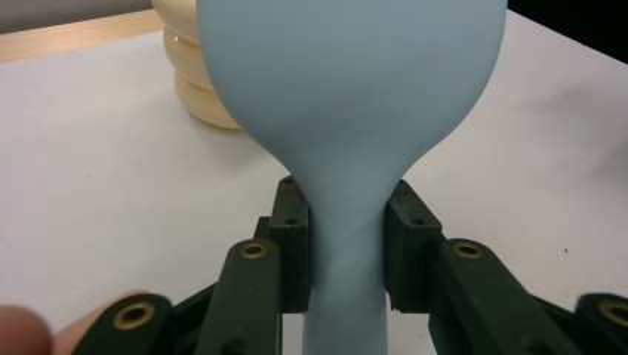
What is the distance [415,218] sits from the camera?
78 millimetres

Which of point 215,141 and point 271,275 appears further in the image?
point 215,141

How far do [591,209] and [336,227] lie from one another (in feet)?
0.849

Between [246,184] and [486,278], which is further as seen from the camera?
[246,184]

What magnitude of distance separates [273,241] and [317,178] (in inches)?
0.77

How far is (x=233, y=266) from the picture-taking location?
0.065 m

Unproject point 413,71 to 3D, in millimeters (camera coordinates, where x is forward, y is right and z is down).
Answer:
(68, 21, -22)

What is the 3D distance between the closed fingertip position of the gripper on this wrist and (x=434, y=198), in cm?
14.1

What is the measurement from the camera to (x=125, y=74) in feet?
0.923

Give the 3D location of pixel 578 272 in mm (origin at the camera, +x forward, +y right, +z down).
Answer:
(206, 170, 62)

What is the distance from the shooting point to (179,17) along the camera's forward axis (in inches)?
7.19

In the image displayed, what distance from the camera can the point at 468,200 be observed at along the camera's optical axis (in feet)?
0.768

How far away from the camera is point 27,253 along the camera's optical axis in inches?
6.73

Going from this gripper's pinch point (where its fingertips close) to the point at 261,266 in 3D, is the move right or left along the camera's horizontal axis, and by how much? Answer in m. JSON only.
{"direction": "left", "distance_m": 0.020}

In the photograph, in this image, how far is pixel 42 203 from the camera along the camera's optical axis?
191mm

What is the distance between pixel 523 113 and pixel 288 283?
0.329 metres

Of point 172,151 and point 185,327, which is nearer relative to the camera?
point 185,327

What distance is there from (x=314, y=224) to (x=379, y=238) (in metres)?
0.018

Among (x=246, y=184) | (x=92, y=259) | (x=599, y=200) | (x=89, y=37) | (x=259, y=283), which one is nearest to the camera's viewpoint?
(x=259, y=283)

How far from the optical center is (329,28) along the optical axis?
0.213 ft

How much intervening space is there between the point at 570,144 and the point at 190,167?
0.329 meters

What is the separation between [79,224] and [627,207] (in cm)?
38.5

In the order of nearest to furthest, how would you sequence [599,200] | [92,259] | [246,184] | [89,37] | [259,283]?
[259,283] → [92,259] → [246,184] → [599,200] → [89,37]

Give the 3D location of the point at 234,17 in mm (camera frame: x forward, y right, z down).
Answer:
(67, -17, -34)

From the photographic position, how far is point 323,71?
0.068 metres

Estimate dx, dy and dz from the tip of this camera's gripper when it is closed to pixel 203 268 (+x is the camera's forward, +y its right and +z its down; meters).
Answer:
(0.065, -0.071, 0.043)

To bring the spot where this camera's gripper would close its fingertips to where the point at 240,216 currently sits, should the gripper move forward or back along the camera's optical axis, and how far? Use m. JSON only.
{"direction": "forward", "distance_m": 0.089}
